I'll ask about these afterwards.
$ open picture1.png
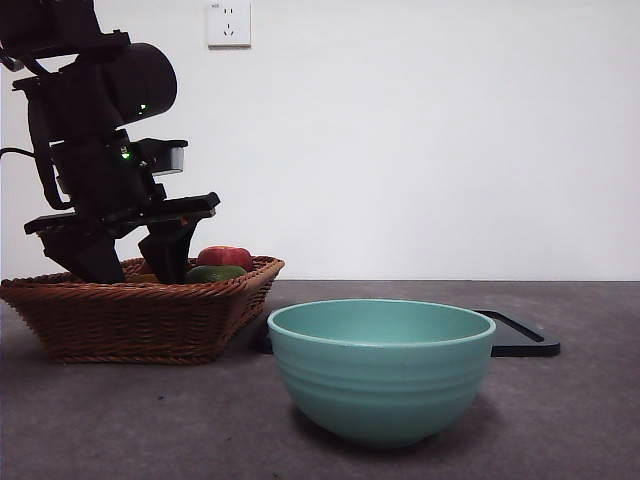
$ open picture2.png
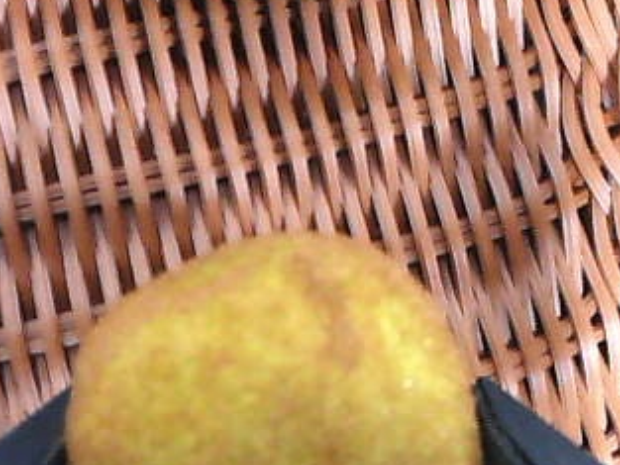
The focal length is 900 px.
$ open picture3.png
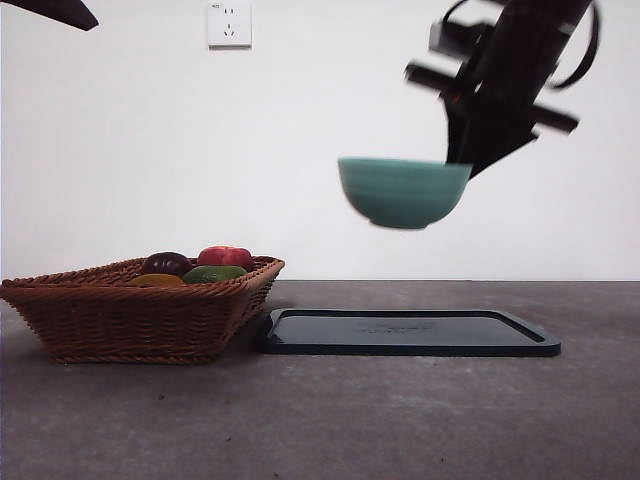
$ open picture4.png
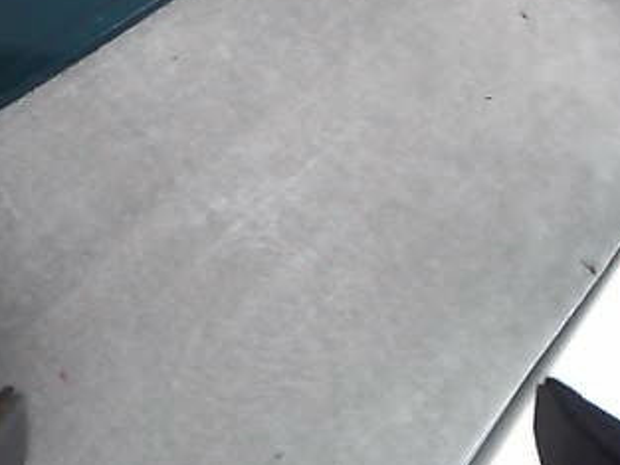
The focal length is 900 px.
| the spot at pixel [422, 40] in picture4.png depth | 49.7 cm |
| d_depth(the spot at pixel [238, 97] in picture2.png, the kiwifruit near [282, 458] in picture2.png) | 5.7 cm |
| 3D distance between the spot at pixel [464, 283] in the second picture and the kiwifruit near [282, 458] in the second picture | 6.6 cm |
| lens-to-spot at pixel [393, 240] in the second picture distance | 15.6 cm |
